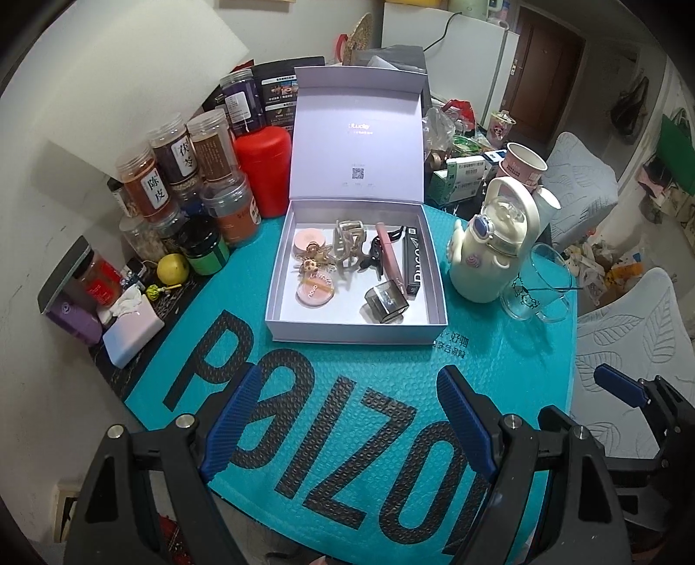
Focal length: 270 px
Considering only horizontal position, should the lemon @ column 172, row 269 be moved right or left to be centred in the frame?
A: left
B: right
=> B
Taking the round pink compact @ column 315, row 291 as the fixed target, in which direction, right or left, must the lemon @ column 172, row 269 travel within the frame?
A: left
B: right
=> B
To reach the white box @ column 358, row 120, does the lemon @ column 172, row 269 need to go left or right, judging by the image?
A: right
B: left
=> A
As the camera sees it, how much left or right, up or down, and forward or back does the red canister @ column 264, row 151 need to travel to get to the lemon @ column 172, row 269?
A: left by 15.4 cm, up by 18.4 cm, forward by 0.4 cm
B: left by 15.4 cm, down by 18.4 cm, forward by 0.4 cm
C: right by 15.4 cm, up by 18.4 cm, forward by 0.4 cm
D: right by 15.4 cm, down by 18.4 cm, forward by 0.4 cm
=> B
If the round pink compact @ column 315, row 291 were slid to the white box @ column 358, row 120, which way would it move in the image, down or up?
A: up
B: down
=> A
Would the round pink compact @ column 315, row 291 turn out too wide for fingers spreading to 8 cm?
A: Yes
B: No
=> B
